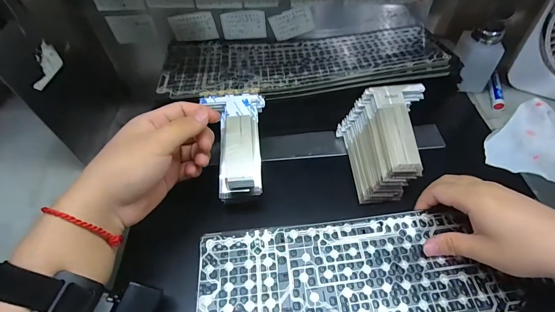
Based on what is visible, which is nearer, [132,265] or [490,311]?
[490,311]

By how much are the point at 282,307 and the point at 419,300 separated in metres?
0.126

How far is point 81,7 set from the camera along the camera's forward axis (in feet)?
1.388

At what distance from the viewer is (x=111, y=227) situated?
0.264m

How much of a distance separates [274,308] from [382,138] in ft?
0.691

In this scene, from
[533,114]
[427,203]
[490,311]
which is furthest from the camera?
[533,114]

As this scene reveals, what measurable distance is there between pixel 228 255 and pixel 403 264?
17.3 centimetres

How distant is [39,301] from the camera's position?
22.2 cm

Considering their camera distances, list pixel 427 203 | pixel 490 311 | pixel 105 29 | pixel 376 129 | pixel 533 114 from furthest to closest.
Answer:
pixel 105 29 > pixel 533 114 > pixel 376 129 > pixel 427 203 > pixel 490 311

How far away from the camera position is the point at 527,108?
39.8 cm

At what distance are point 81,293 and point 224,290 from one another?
0.360 ft

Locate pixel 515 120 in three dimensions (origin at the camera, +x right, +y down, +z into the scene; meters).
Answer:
(0.336, -0.049, 0.403)

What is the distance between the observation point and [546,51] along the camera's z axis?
0.424m

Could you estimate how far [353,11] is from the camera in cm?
42.9

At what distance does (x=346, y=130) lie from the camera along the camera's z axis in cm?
40.8

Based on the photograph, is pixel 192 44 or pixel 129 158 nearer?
pixel 129 158

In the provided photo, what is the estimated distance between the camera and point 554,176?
370mm

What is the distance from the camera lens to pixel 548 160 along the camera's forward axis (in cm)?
38.3

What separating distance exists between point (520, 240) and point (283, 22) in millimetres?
381

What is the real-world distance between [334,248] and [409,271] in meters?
0.076

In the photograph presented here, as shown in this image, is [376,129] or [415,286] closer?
[415,286]

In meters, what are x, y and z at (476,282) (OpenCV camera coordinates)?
(0.191, 0.121, 0.274)

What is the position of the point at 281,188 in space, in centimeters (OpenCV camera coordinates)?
(0.7, 4.3, 40.0)
